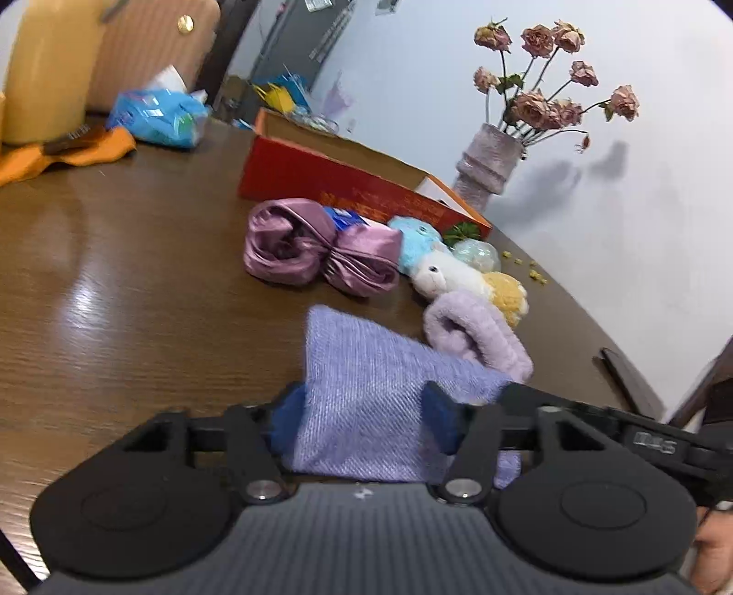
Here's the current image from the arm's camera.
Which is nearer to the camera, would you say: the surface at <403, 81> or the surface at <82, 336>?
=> the surface at <82, 336>
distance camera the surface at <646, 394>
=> approximately 0.47 m
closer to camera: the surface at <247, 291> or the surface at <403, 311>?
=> the surface at <247, 291>
